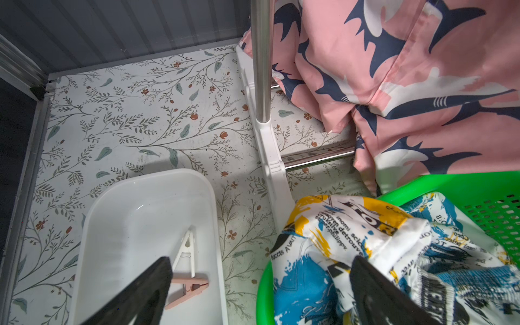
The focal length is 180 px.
Getting the TCP in line with the pink clothespin near <197, 285> takes 8.5 centimetres to the left and 16.5 centimetres down.
With respect to the fingers, the white tray near <139, 219> is located on the left.
